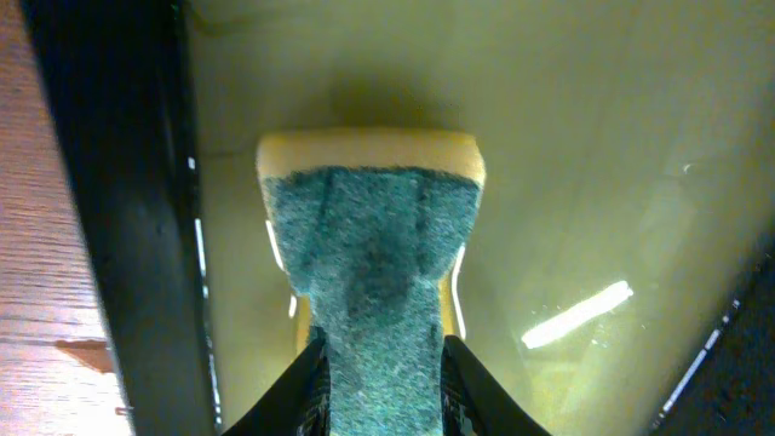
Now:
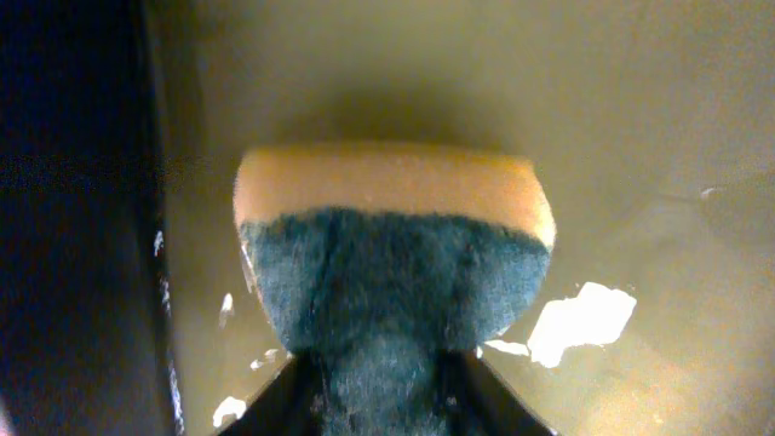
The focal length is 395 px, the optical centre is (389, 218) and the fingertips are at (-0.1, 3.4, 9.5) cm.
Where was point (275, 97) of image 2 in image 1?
[283, 87]
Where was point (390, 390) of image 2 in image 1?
[375, 307]
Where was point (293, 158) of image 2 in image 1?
[299, 139]
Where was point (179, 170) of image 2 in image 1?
[213, 156]
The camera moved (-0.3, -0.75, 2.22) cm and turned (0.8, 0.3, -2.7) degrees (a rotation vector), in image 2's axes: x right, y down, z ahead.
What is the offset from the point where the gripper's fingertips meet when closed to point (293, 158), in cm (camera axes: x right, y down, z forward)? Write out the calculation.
Match in image 1: (299, 139)
Lens distortion: small
With the camera's turn undone = (299, 139) rotated by (-0.8, -0.3, 2.7) degrees = (301, 140)
Shift in y = 140 − 158 = -18 px
Pixels from centre = 140 − 218 = -78 px
Depth = (focal length × move down − pixels from centre × move ahead) ÷ shift = (395 × (-0.75) − (-78) × 2.22) ÷ (-18) = (-296.25 − (-173.16)) ÷ (-18) = -123.09 ÷ (-18) = 6.8 cm
Right of the camera = (x − centre x) × depth ÷ focal length = (293 − 389) × 6.8 ÷ 395 = -1.7 cm
Down from the camera = (y − centre y) × depth ÷ focal length = (158 − 218) × 6.8 ÷ 395 = -1.0 cm
Offset = (right, down, depth) − fingertips = (-1.7, -1.0, 6.8) − (-0.1, 3.4, 9.5) = (-1.6, -4.4, -2.7) cm
If I closed now, would that point be between the fingertips? no
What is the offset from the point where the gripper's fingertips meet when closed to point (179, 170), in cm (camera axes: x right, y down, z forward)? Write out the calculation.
Match in image 1: (213, 156)
Lens distortion: small
With the camera's turn undone = (213, 156) rotated by (-0.8, -0.3, 2.7) degrees = (214, 153)
Shift in x = 214 − 179 = 35 px
Pixels from centre = 214 − 389 = -175 px
Depth = (focal length × move right − pixels from centre × move ahead) ÷ shift = (395 × (-0.3) − (-175) × 2.22) ÷ 35 = (-118.5 − (-388.5)) ÷ 35 = 270 ÷ 35 = 7.7 cm
Right of the camera = (x − centre x) × depth ÷ focal length = (179 − 389) × 7.7 ÷ 395 = -4.1 cm
Down from the camera = (y − centre y) × depth ÷ focal length = (170 − 218) × 7.7 ÷ 395 = -0.9 cm
Offset = (right, down, depth) − fingertips = (-4.1, -0.9, 7.7) − (-0.1, 3.4, 9.5) = (-4.0, -4.3, -1.8) cm
If I closed now, would that point be between the fingertips? no
